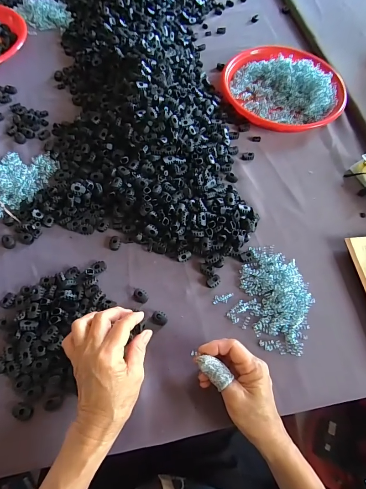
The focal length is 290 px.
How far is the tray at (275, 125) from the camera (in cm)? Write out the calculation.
Opposite edges: (221, 74), (345, 106)
Actual size ≈ 26.8 cm
Apparent size = √((345 − 221)² + (106 − 74)²) = 128 px
Distance from the camera = focal length × actual size / apparent size = 290 × 26.8 / 128 = 60.7 cm
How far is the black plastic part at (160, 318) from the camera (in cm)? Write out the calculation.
Opposite edges: (151, 318), (167, 318)
Actual size ≈ 2.2 cm
Apparent size = 167 − 151 = 16 px
Distance from the camera = focal length × actual size / apparent size = 290 × 2.2 / 16 = 39.9 cm
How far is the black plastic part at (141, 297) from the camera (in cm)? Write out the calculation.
Opposite edges: (132, 296), (148, 296)
Actual size ≈ 2.3 cm
Apparent size = 148 − 132 = 16 px
Distance from the camera = focal length × actual size / apparent size = 290 × 2.3 / 16 = 41.7 cm
